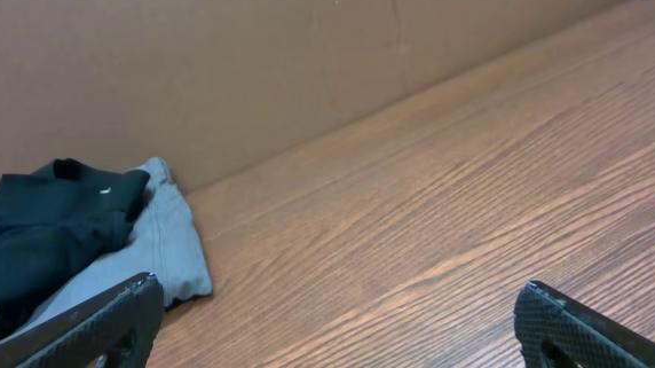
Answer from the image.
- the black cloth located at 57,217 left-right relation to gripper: left
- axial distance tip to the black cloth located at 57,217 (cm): 24.4
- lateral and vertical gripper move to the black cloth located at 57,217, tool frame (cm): 29.4 to the left, 14.6 down
